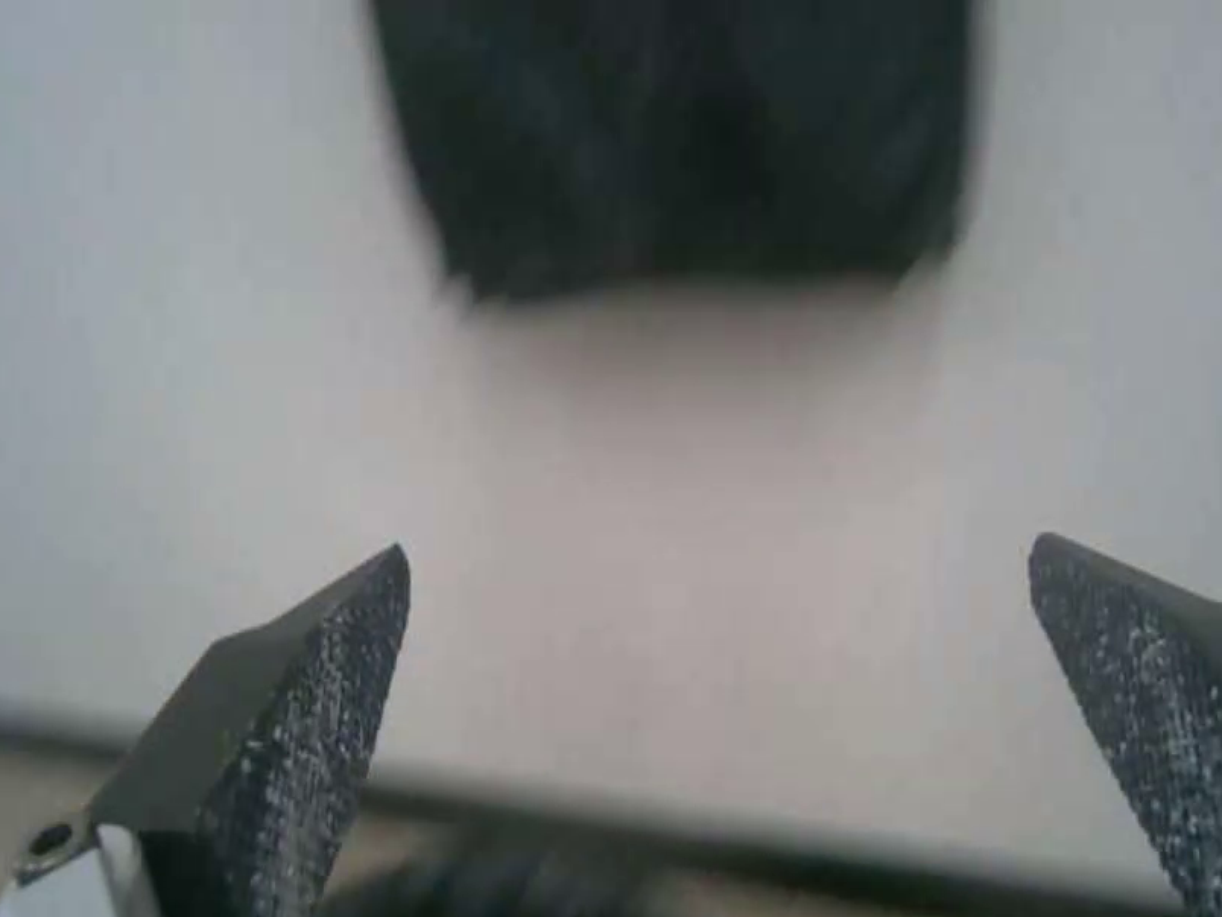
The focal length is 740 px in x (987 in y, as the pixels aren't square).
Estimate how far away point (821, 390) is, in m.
0.462
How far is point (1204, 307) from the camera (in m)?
0.388
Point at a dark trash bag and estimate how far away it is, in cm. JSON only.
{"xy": [599, 142], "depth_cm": 37.7}
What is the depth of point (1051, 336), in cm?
41.3
